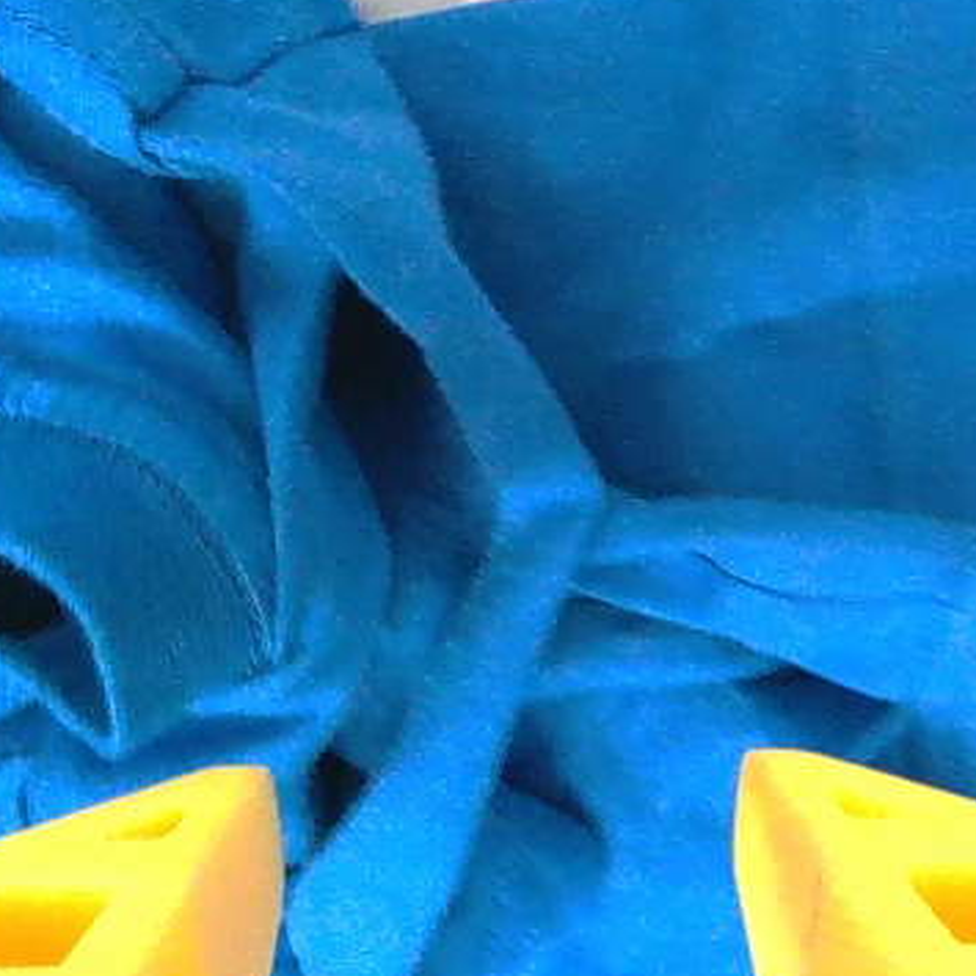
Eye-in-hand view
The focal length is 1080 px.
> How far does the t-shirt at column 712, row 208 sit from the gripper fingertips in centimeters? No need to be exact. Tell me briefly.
10 cm, roughly.
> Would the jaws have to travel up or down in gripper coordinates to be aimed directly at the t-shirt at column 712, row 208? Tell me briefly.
The gripper should go up.
